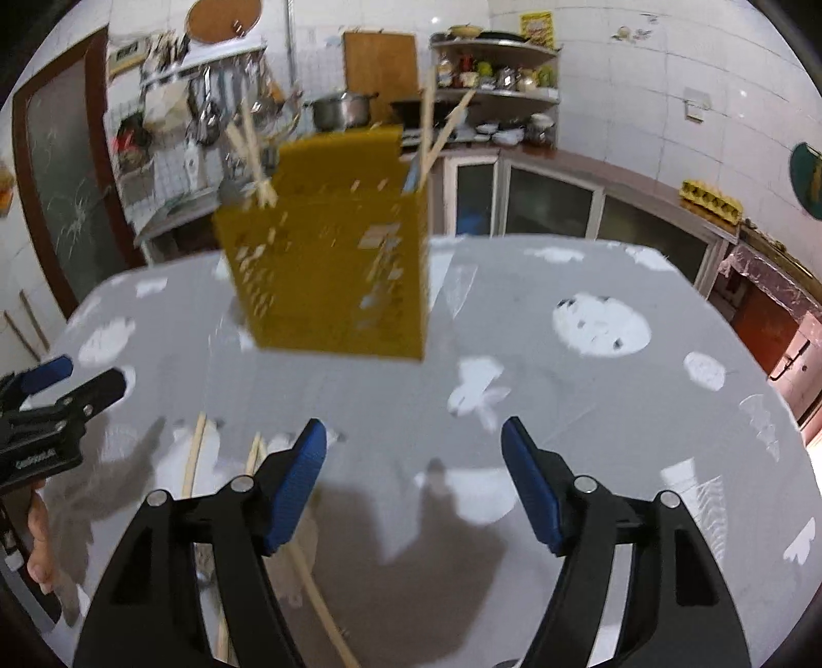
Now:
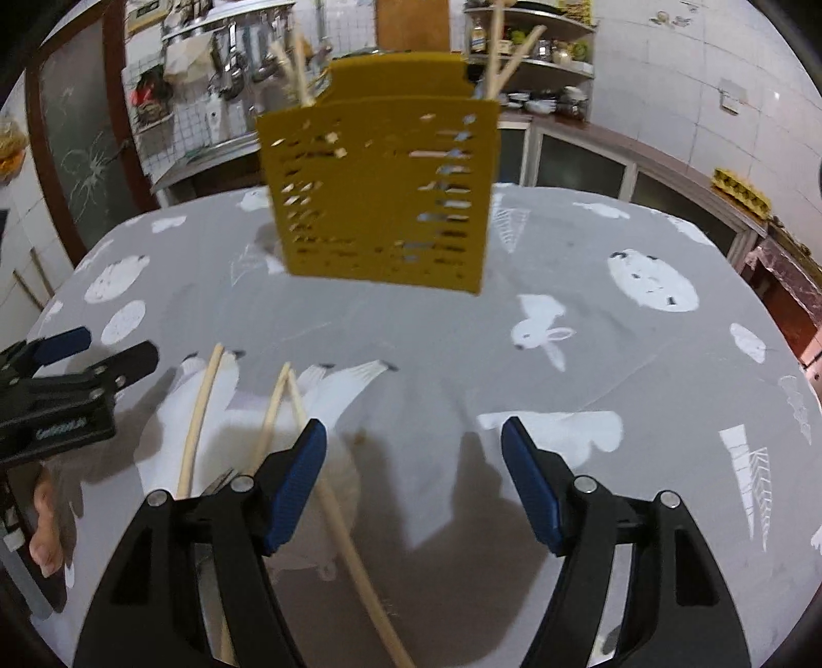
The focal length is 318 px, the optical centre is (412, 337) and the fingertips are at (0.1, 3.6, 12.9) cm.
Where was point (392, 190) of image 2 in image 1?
[336, 277]
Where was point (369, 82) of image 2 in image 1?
[315, 163]
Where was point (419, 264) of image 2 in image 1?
[367, 340]
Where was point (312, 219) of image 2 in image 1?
[271, 302]
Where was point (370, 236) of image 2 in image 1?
[322, 316]
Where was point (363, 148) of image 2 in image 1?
[308, 242]
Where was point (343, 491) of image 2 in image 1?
[304, 538]
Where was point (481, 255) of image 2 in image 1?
[419, 331]
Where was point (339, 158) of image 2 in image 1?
[288, 249]
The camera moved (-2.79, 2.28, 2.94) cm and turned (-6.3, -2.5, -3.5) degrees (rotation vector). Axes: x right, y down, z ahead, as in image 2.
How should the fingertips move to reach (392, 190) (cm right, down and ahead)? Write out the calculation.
Match in image 1: (336, 277)
Lens distortion: too large to triangulate
Depth by eye: about 17.6 cm
Right of the camera: about -1.2 cm
Down from the camera: about -8.8 cm
From the fingertips = (right, down, depth) - fingertips = (-1.2, -8.8, 17.6) - (0.1, 3.6, 12.9) = (-1.3, -12.4, 4.7) cm
Would the fingertips close on that exact spot? no
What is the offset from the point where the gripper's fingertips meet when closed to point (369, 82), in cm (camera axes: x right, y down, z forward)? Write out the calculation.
Match in image 1: (315, 163)
Lens distortion: too large to triangulate
Depth by eye: about 18.1 cm
Right of the camera: about -3.2 cm
Down from the camera: about -19.3 cm
From the fingertips = (right, down, depth) - fingertips = (-3.2, -19.3, 18.1) - (0.1, 3.6, 12.9) = (-3.3, -22.9, 5.2) cm
Would the fingertips close on that exact spot? no
